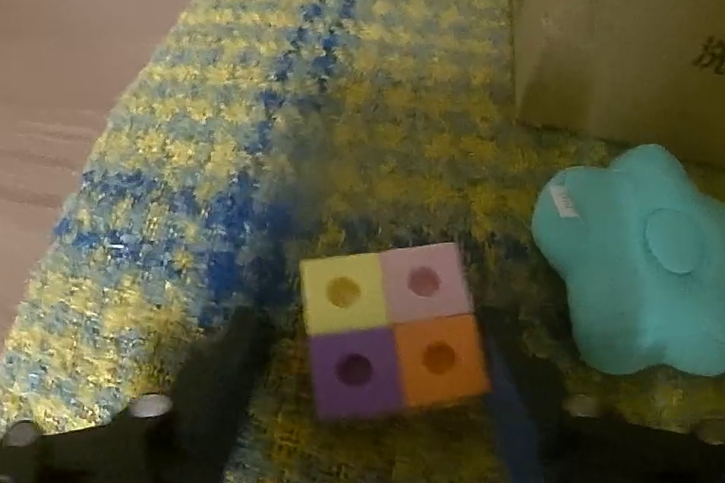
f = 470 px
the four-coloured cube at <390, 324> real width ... 3.9 cm
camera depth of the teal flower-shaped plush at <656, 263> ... 10.9 cm
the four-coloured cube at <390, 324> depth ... 10.6 cm
